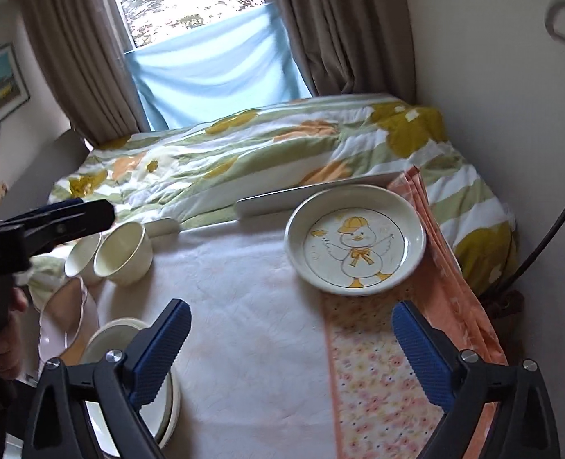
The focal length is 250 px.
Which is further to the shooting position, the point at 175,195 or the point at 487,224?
the point at 175,195

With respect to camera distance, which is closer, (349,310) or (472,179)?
(349,310)

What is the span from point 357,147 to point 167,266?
0.644 m

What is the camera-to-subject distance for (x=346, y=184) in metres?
0.380

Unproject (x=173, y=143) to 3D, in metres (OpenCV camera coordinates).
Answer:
(-0.543, -0.428, 1.123)

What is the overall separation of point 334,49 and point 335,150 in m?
0.766

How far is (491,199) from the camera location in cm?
49.6

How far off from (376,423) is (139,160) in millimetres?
1370

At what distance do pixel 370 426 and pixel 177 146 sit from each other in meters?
1.244

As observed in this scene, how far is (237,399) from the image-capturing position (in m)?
0.220

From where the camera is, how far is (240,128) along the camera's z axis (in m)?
1.074

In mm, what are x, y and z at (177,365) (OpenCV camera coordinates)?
(-132, 167, 259)

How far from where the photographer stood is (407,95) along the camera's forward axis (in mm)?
1158

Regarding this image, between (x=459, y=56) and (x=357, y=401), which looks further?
(x=459, y=56)

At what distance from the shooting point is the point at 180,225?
425mm

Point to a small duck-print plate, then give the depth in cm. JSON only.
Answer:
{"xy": [355, 234], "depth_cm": 34.2}

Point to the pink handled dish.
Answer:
(66, 313)

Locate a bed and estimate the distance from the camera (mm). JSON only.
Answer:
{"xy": [269, 150], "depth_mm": 742}

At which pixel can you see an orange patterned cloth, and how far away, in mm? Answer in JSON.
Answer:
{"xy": [387, 395], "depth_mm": 189}

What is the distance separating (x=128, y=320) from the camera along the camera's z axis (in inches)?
10.78

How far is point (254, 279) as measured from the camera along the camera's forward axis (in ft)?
1.074
